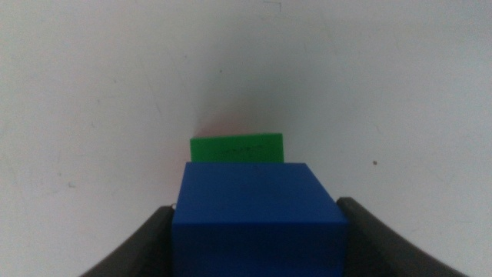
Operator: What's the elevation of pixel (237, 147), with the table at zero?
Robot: It's 85 mm up.
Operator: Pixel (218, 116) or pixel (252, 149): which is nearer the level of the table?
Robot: Pixel (218, 116) is lower.
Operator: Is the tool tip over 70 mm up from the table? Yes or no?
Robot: yes
